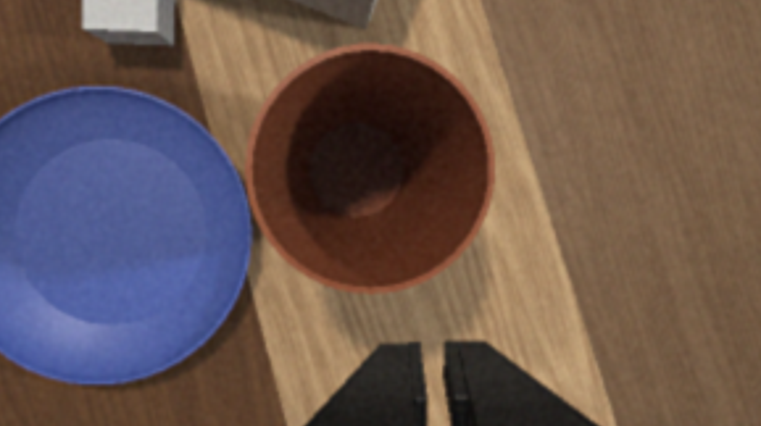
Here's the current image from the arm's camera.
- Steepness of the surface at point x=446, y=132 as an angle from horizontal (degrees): 83
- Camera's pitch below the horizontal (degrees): 84
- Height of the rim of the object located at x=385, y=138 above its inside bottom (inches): 5
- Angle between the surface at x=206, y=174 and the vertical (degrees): 62
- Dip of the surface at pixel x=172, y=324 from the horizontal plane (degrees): 28
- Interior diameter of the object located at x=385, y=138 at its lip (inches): 3
